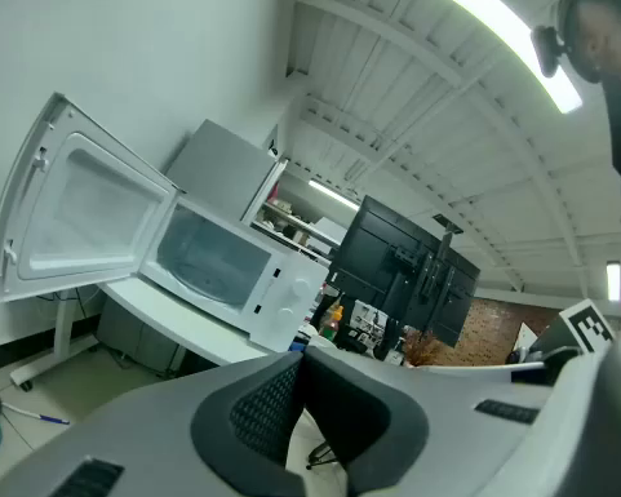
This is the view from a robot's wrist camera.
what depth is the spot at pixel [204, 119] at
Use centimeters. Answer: 101.5 centimetres
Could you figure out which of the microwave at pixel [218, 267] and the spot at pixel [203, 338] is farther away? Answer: the microwave at pixel [218, 267]
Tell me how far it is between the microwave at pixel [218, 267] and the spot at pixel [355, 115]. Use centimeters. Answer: 253.4 centimetres
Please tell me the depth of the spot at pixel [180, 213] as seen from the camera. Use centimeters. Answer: 47.1 centimetres
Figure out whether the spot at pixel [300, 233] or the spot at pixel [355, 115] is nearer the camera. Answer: the spot at pixel [355, 115]
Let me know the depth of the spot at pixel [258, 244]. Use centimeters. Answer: 46.6 centimetres
